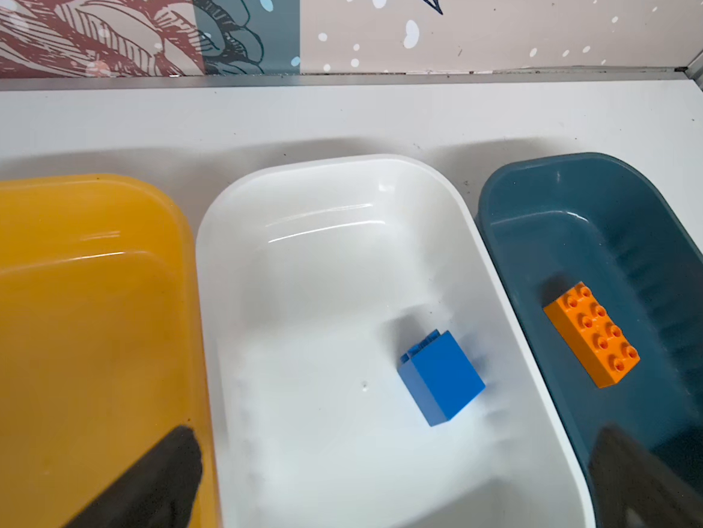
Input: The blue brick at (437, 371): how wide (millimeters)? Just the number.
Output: 40
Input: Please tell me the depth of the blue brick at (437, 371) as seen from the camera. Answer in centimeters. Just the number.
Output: 24.1
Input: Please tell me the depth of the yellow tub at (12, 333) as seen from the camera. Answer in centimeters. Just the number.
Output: 22.6
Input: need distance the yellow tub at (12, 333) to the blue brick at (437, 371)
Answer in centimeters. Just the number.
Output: 24.1
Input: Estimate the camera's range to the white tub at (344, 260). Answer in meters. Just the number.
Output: 0.294
